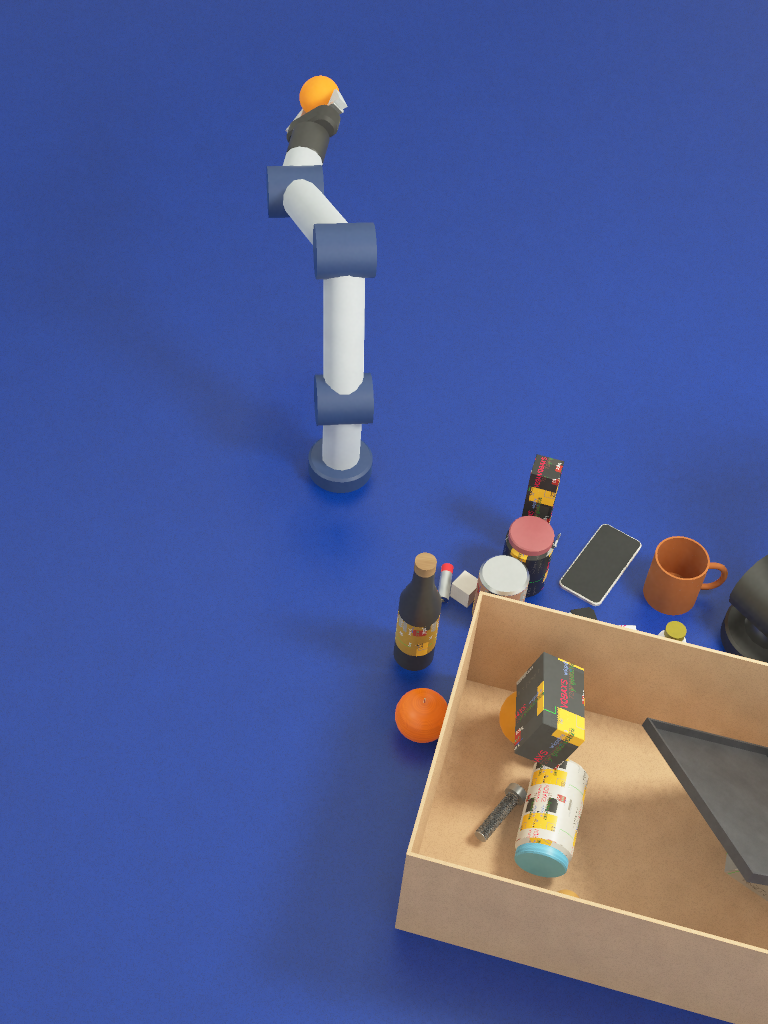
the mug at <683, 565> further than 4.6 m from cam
No.
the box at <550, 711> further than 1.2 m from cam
Yes.
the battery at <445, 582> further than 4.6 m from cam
No.
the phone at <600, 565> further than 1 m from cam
Yes.
